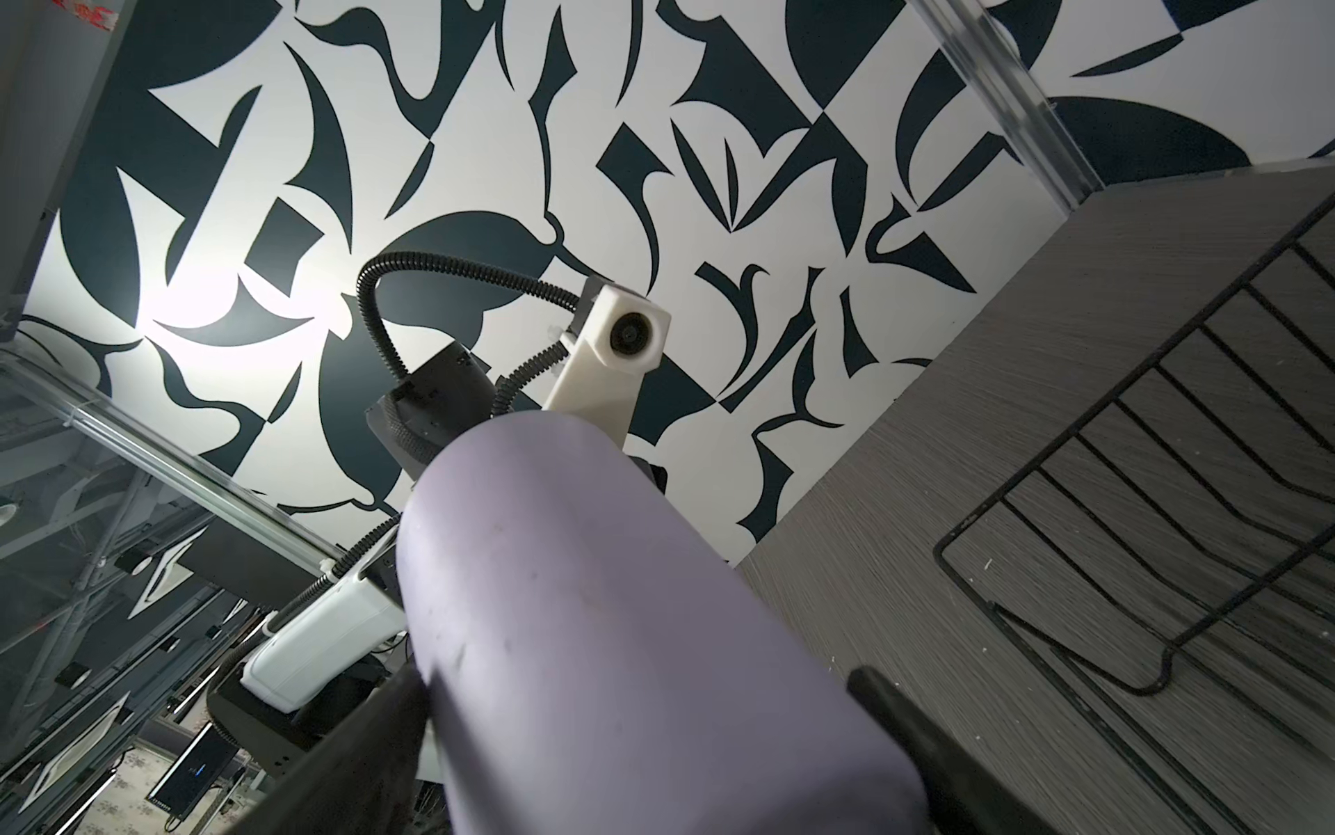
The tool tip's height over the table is 32.3 centimeters.
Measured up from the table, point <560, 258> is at 40.9 centimeters.
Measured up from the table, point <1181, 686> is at 0.0 centimeters.
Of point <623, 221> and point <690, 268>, point <690, 268> is lower.
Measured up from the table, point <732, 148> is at 32.6 centimeters.
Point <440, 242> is 52.9 centimeters above the table.
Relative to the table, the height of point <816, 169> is 23.7 centimeters.
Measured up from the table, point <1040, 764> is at 0.0 centimeters.
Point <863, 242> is 13.7 centimeters above the table.
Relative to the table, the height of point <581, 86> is 49.4 centimeters.
